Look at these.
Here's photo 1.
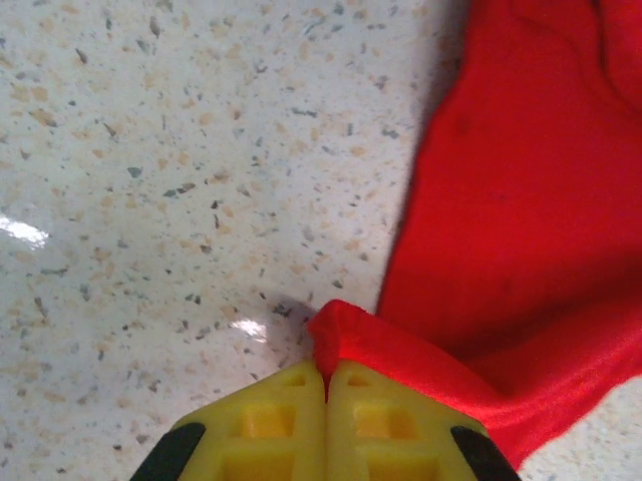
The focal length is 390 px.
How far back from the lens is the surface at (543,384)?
Approx. 12.4 cm
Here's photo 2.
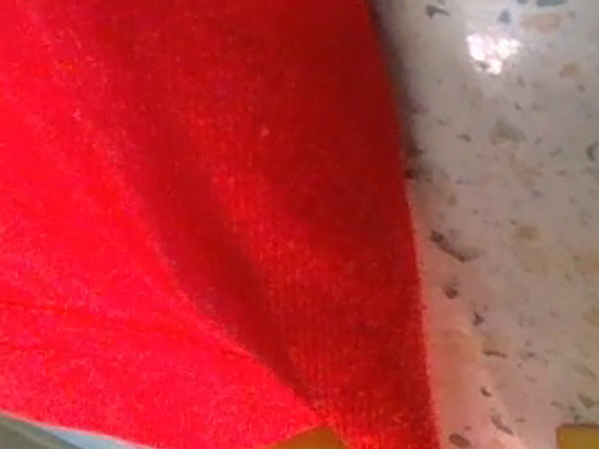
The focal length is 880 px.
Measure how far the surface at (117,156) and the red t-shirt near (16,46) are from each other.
Approx. 1.8 cm
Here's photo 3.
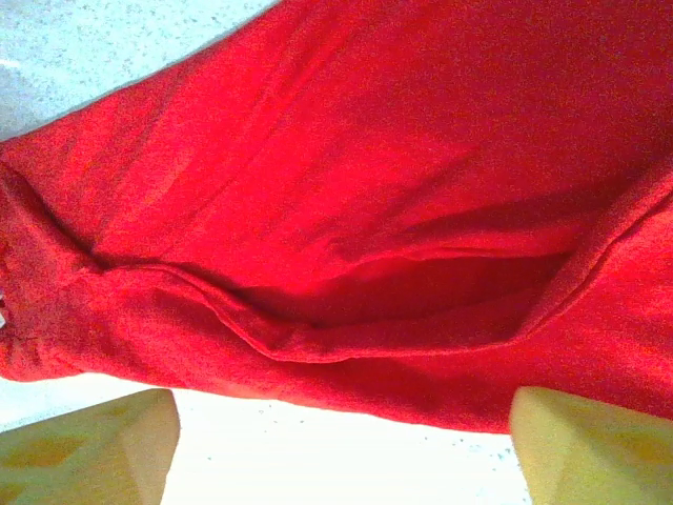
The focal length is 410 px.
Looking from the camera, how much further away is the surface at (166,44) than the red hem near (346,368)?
Approx. 6.6 cm
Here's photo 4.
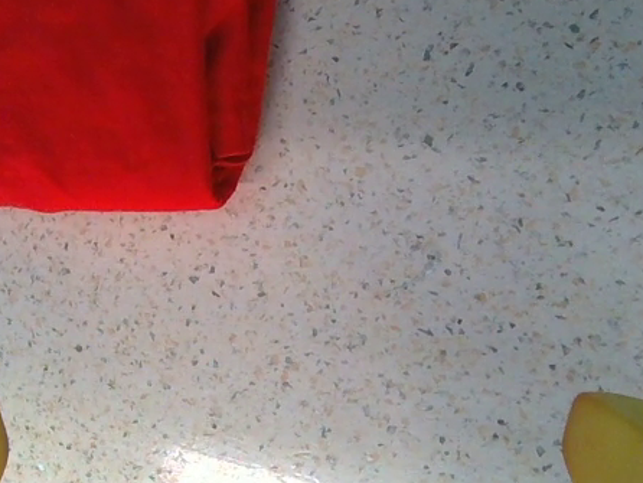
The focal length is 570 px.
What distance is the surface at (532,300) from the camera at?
Approx. 19.5 cm
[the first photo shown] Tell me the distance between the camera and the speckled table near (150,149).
Approx. 8.5 cm
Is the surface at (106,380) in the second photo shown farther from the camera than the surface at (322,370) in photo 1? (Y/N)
Y
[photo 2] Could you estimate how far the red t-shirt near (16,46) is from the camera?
Approx. 9.5 cm
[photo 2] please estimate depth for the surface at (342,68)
Approx. 7.5 cm
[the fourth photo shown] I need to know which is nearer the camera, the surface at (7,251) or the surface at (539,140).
The surface at (539,140)
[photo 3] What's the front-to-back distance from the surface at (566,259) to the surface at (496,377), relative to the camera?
Approx. 2.3 cm
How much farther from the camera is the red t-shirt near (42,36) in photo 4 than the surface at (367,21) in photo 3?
3.9 cm
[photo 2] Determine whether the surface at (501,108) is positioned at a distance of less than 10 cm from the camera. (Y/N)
Y
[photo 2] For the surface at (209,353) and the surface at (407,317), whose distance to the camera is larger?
The surface at (209,353)
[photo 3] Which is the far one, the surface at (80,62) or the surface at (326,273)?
The surface at (80,62)
